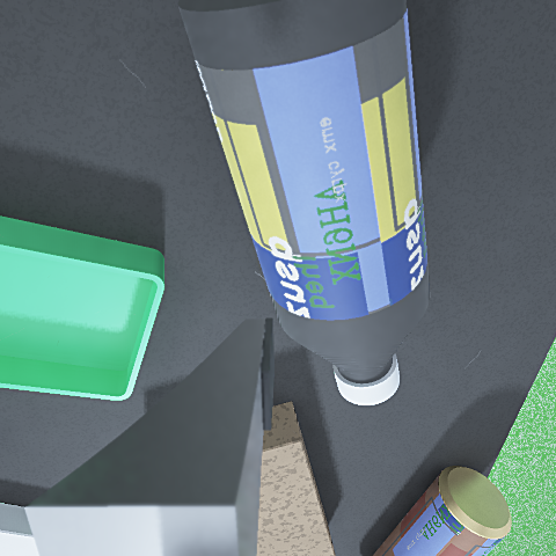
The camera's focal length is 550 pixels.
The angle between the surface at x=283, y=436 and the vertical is 0°.
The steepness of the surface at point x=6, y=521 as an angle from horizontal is 90°.
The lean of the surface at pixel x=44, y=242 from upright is 0°.
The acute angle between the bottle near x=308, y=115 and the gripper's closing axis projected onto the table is 78°.
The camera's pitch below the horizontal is 53°.
